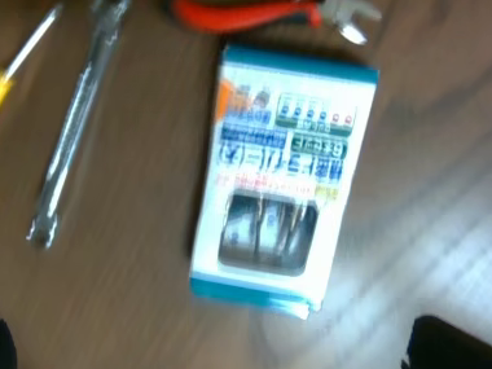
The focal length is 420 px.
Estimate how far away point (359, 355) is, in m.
0.266
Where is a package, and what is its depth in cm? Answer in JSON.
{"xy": [294, 100], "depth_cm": 20.6}
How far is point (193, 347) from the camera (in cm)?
27.9
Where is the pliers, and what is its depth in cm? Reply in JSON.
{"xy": [324, 4], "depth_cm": 20.8}
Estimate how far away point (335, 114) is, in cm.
20.6
